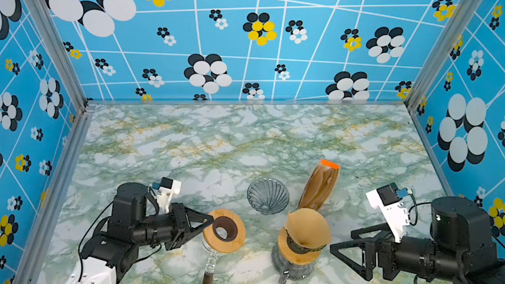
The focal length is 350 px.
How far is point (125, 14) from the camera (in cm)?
101.0
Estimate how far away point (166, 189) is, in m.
0.757
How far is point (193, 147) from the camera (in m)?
1.105
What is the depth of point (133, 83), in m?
1.213
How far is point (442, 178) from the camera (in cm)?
109.1
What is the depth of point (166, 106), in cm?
122.7
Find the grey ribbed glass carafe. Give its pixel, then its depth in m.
(288, 269), 0.790 m
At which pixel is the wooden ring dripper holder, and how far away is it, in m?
(297, 256), 0.781 m
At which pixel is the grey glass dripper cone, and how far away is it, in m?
(266, 195), 0.952 m
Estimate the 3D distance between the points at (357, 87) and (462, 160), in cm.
39.3
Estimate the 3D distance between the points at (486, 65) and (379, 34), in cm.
29.0
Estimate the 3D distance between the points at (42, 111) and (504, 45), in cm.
126.1
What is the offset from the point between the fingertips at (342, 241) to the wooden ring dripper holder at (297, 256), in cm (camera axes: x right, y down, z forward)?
-5.4, 7.7, 13.5
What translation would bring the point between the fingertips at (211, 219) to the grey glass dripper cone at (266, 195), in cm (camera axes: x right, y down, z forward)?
14.5, -2.0, 18.3
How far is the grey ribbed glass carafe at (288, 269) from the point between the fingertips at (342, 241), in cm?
19.6
